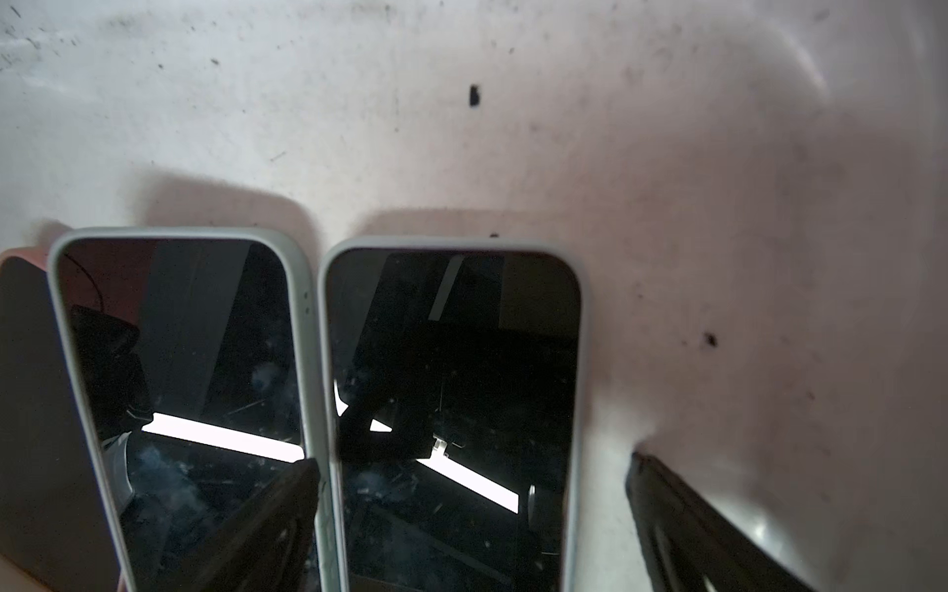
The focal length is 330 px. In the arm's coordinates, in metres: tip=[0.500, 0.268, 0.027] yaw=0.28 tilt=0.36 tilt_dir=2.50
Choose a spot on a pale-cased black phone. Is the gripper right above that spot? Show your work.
Pale-cased black phone: pixel (451, 359)
Going straight down, the gripper lands at: (474, 465)
Offset right in the picture: about -0.008 m
Offset up in the picture: about 0.031 m
Picture right, in the arm's axes = (cos(yaw), sin(yaw)) = (cos(0.28), sin(0.28)) = (0.961, 0.276)
Picture up, in the arm's axes = (-sin(yaw), cos(yaw)) = (-0.276, 0.961)
Move = offset right * picture right + offset up * picture up = -0.008 * (0.961, 0.276) + 0.031 * (-0.276, 0.961) = (-0.016, 0.028) m
Target = tip + move = (0.500, 0.268) + (-0.016, 0.028) = (0.484, 0.296) m
Distance to move = sqrt((-0.016)^2 + 0.028^2) = 0.032 m
Lined up (within 0.02 m)? 0.032 >= 0.02, so no
